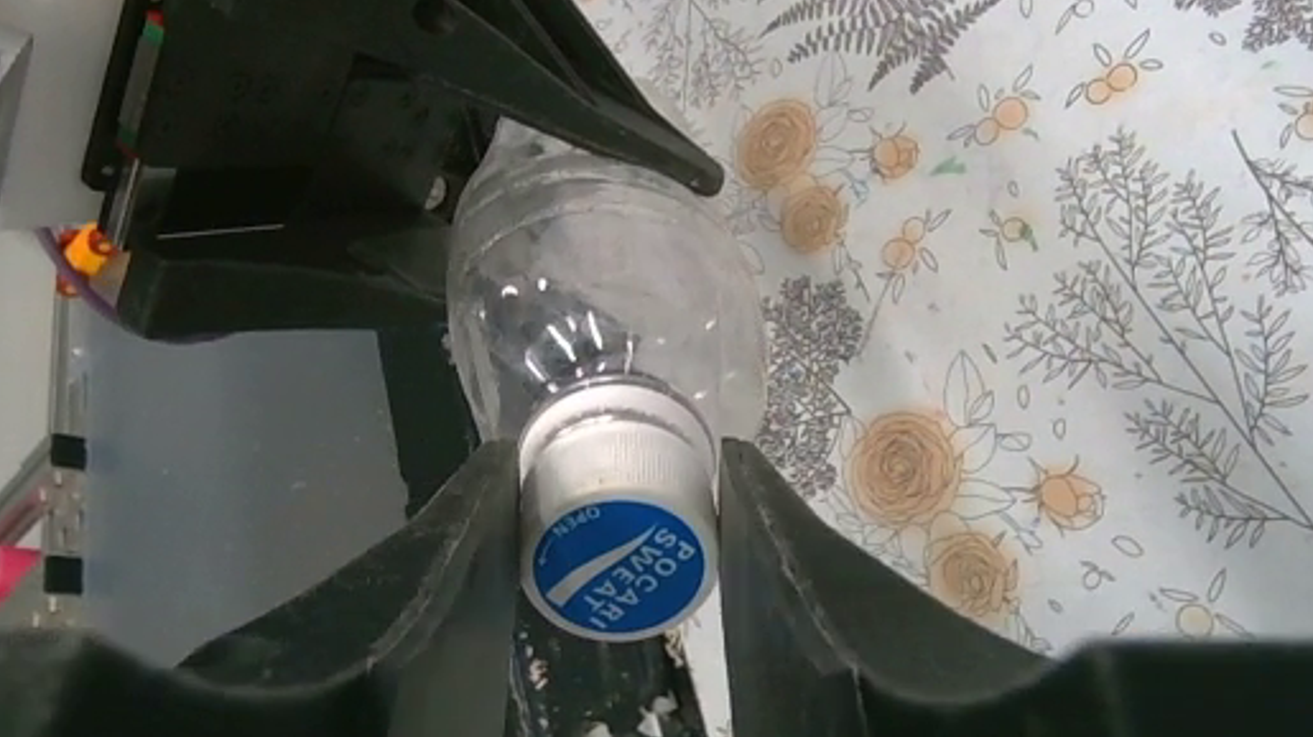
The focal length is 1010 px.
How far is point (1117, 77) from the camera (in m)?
0.32
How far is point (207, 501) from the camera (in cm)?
65.6
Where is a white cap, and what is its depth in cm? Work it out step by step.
Position in the image: (618, 462)
Edges: (619, 381), (619, 638)
Apparent size = 638 - 381 = 257 px
True size ≈ 3.8 cm
Distance from the camera = focal length · true size / apparent size = 1010 · 3.8 / 257 = 14.9 cm
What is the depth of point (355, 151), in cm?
25.5
